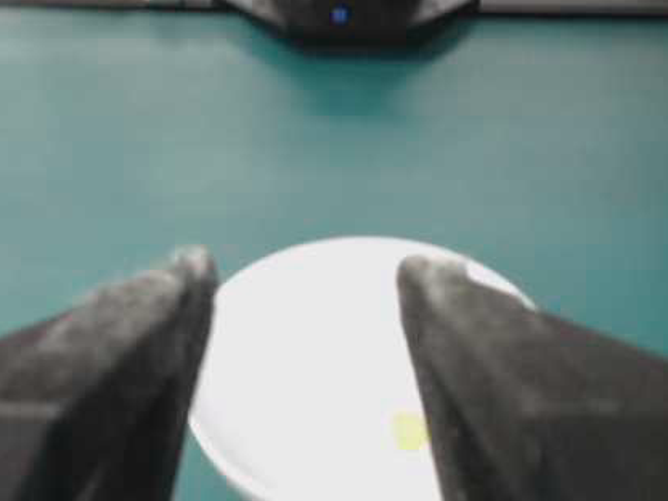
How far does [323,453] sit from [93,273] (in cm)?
18.6

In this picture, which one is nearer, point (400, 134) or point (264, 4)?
point (400, 134)

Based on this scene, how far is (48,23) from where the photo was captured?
0.817 m

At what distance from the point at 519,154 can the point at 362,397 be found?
0.829 feet

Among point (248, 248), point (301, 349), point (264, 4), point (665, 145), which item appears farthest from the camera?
point (264, 4)

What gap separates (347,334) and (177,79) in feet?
1.050

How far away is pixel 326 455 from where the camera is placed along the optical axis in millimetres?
449

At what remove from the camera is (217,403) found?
41.7cm

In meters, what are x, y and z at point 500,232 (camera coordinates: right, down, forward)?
(0.096, -0.011, 0.601)

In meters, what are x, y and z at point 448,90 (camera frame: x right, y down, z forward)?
(0.081, -0.113, 0.735)

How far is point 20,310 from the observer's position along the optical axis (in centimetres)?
54.0

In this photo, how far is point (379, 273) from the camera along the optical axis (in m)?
0.499

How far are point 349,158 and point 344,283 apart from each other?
0.604 feet

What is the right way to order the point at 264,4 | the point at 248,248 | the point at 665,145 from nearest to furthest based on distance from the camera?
the point at 248,248, the point at 665,145, the point at 264,4

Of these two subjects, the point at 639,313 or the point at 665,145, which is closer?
the point at 639,313

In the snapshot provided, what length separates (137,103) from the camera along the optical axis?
71.7 cm

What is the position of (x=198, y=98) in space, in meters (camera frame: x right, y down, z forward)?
(-0.094, -0.105, 0.721)

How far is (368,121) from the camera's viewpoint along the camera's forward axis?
699 millimetres

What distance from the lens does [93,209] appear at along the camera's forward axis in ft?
2.019

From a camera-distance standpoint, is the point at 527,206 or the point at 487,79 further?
the point at 487,79

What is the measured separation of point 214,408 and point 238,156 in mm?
282

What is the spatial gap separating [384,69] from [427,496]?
40.6 cm

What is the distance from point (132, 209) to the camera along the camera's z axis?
616 mm
